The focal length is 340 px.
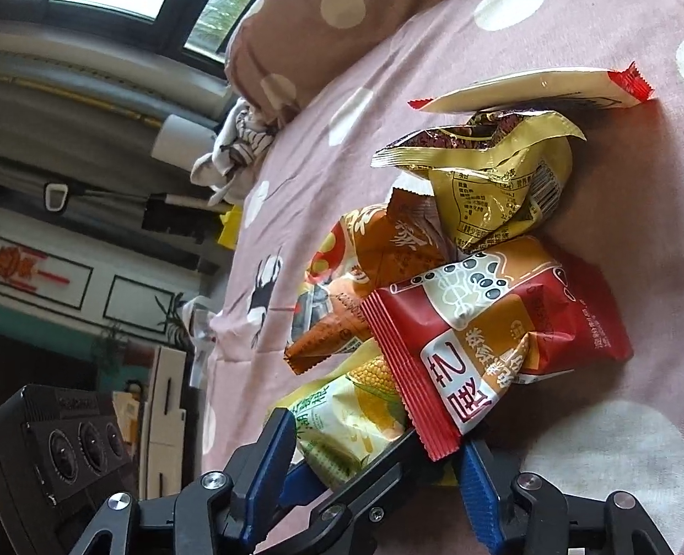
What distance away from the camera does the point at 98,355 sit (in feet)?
5.716

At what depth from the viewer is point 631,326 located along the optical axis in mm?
79

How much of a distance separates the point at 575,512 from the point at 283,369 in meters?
0.226

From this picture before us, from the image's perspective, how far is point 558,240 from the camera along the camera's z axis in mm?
113

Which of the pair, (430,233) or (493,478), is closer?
(493,478)

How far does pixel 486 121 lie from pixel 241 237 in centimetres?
41.9

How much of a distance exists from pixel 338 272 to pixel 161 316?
2316 mm

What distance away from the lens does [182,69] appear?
3.339 ft

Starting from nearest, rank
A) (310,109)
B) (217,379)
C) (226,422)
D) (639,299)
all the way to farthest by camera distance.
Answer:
(639,299)
(226,422)
(217,379)
(310,109)

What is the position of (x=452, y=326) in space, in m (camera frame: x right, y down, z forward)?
(0.033, 0.015, 0.099)

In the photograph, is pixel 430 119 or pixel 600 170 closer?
pixel 600 170

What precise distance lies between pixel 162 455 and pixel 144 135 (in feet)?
5.506

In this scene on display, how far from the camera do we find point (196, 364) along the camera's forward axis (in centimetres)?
91.2

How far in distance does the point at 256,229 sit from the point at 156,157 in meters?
0.822

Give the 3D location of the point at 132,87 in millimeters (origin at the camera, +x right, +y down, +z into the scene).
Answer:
(-774, -730, 938)

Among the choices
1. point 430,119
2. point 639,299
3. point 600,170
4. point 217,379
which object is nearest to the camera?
point 639,299

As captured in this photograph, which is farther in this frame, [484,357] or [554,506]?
[484,357]

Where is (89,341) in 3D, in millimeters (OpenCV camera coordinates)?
(-1653, 336, 1739)

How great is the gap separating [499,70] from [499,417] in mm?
204

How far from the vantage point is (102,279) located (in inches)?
75.22

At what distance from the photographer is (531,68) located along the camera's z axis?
0.151 metres

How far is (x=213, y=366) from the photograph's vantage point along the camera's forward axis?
38.0 cm

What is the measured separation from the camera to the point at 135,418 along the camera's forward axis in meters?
1.699
